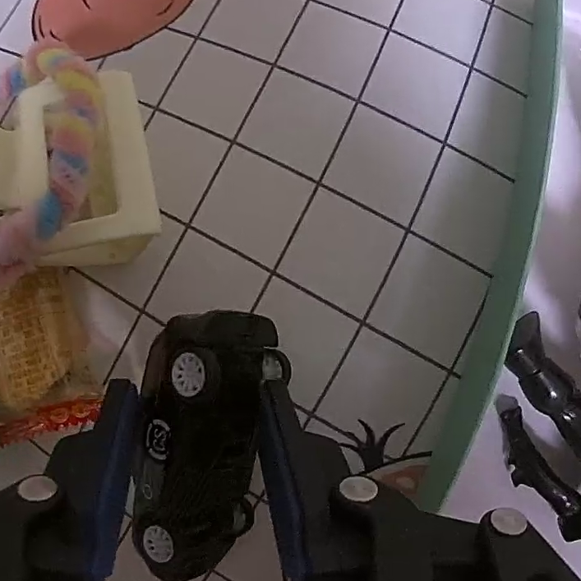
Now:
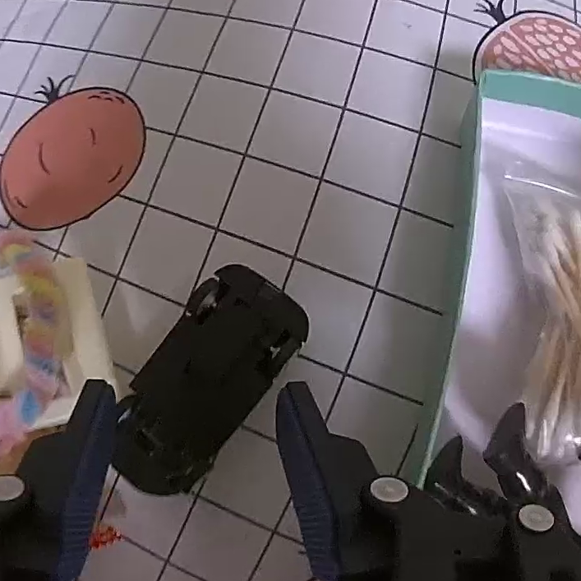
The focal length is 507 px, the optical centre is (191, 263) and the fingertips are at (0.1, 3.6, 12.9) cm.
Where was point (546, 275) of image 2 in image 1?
out of view
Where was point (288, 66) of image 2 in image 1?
out of view
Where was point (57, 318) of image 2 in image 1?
[95, 118]
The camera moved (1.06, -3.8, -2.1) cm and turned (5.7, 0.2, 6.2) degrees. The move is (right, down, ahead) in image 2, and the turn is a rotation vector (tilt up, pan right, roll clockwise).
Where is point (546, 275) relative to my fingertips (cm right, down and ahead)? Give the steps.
Same point in image 1: out of view, so can't triangulate
Estimated depth ≈ 12.1 cm
Right of the camera ≈ 10.3 cm
Down from the camera ≈ 0.3 cm
From the fingertips = (right, down, depth) − fingertips = (10.3, 0.3, 12.1) − (0.1, 3.6, 12.9) = (10.2, -3.3, -0.8) cm
Is that point where the fingertips would close? no
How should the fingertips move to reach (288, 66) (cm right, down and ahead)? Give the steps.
Same point in image 1: out of view, so can't triangulate
Estimated depth ≈ 18.2 cm
Right of the camera ≈ 3.7 cm
Down from the camera ≈ -7.6 cm
From the fingertips = (right, down, depth) − fingertips = (3.7, -7.6, 18.2) − (0.1, 3.6, 12.9) = (3.6, -11.2, 5.3) cm
Is that point where the fingertips would close? no
